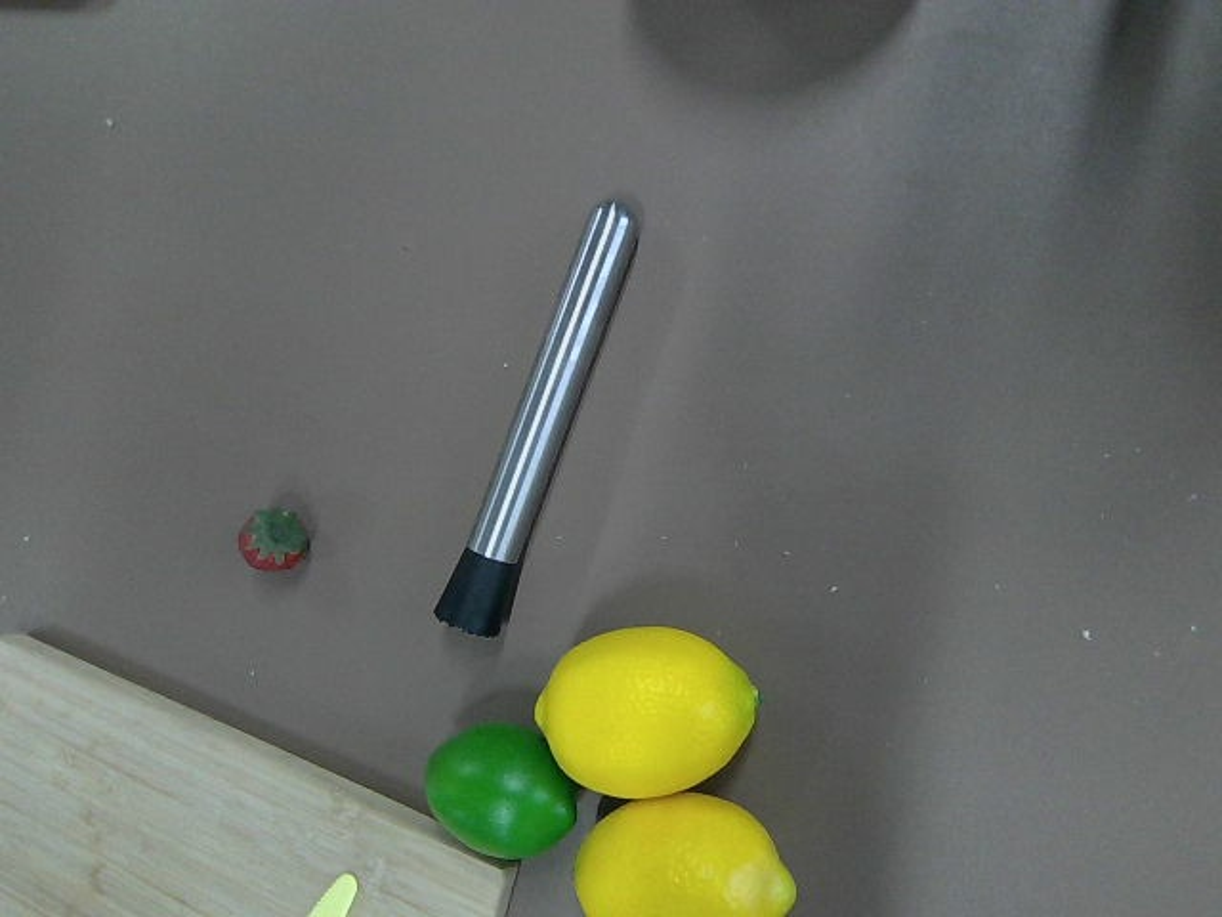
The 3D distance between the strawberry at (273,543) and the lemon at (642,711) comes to 8.2 inches.
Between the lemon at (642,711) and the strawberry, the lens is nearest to the lemon.
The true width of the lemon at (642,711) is 3.1 inches.
